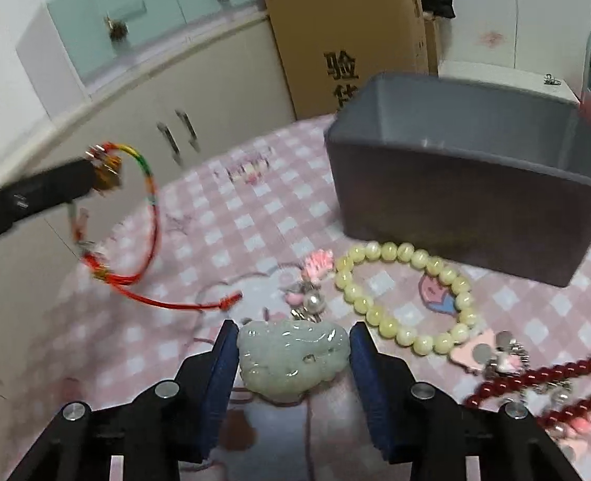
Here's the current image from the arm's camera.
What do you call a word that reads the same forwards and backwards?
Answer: A palindrome.
I'm trying to figure out how much farther back the surface at x=304, y=199 is than the grey metal box at x=451, y=212. Any idea? Roughly is fine.
Answer: 9 cm.
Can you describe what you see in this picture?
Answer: My black gripper is at a carved pale green piece over a checked tablecloth, with beaded jewellery, a dark grey open box and a red cord hanging from a dark bar nearby.
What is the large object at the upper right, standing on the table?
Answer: It is a dark grey open-topped box.
